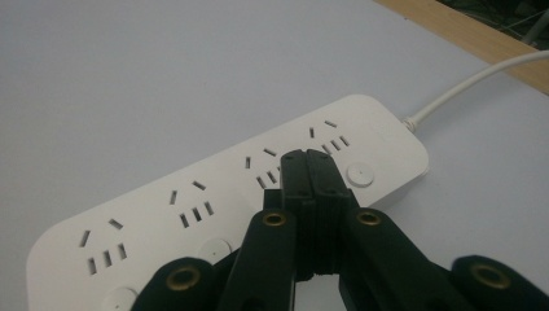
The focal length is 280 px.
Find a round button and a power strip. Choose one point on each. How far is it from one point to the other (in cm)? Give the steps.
Round button: at (359, 171), depth ≈ 14.9 cm
Power strip: at (180, 218), depth ≈ 13.4 cm
Offset across the image ≈ 9.2 cm
Depth offset = 14.9 - 13.4 = 1.5 cm
Total distance = √(offset across the image² + depth offset²) = √(9.2² + 1.5²) = 9.3 cm
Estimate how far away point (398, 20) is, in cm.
28.2
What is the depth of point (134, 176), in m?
0.181
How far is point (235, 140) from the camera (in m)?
0.198
